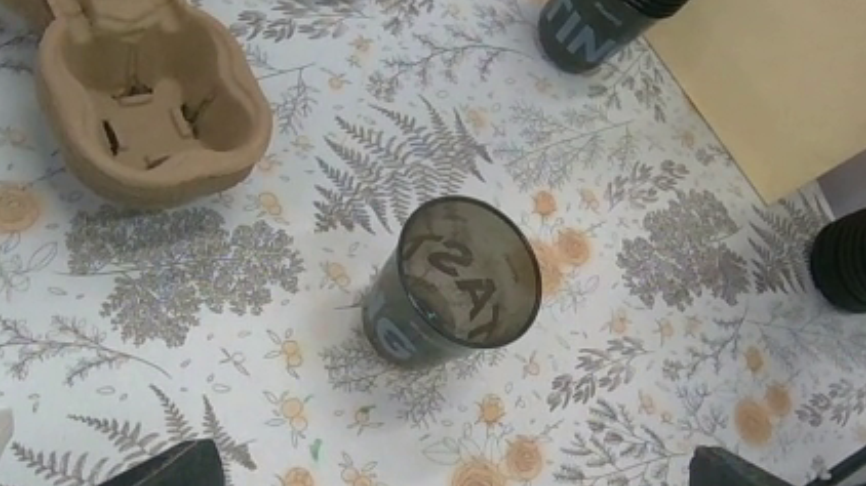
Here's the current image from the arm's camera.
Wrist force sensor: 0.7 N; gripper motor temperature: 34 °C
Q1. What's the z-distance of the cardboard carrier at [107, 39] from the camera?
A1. 415mm

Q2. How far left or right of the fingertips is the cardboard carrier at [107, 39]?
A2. 184mm left

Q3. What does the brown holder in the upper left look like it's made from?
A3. It looks like it's made of molded paper pulp, similar to an egg carton.

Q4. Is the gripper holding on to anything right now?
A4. No, the gripper doesn't appear to be holding or touching anything.

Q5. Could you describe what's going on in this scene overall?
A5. A translucent grey cup with lettering on it sits near the middle of a surface covered in a fern and flower pattern. Around it are a brown molded holder, another dark cup with lettering, a flat tan sheet and a black ridged object at the right edge. Dark gripper tips poke in along the bottom of the view.

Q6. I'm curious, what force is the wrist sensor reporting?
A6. The wrist force sensor is reporting 0.7 N.

